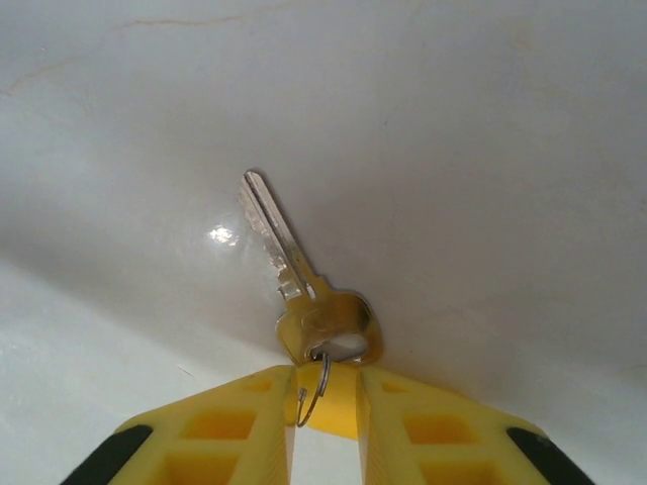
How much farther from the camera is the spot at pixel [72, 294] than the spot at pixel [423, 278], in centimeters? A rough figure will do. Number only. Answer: 3
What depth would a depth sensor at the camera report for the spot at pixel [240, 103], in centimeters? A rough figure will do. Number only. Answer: 8
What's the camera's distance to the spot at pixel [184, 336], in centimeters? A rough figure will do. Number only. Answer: 11
